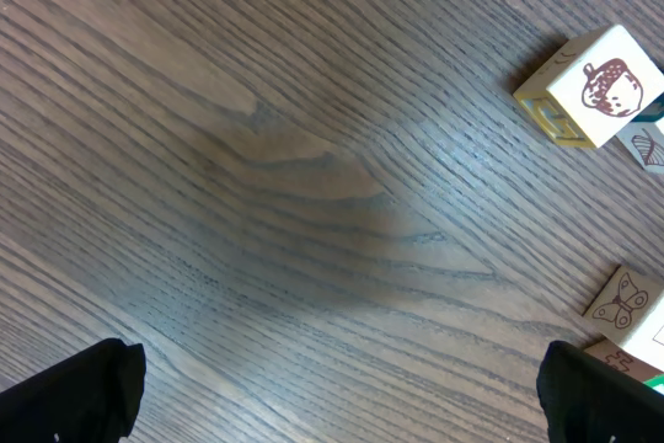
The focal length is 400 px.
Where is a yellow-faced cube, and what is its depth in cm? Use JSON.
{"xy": [599, 81], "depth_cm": 13.8}
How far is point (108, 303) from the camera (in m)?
0.195
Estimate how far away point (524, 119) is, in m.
0.171
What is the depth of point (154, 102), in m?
0.173
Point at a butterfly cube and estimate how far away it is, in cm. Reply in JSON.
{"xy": [659, 325], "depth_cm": 15.8}
